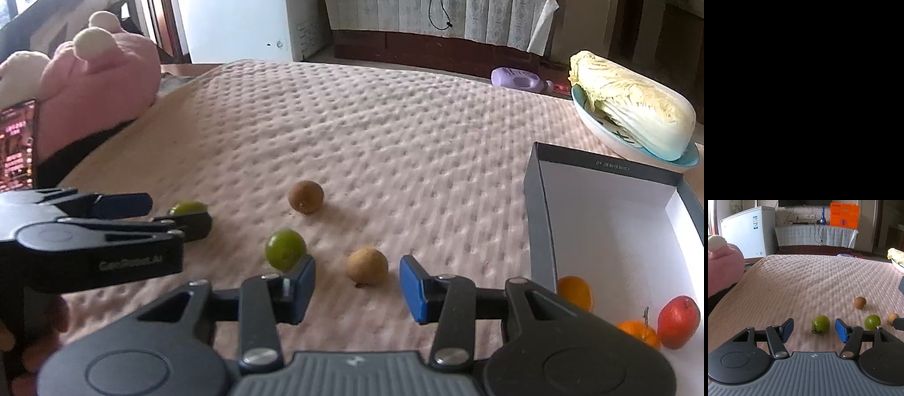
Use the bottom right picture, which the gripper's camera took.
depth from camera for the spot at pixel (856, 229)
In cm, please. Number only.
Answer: 125.9
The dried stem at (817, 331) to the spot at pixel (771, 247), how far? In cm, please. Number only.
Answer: 178.9
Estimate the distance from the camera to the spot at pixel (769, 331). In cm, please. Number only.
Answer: 9.4
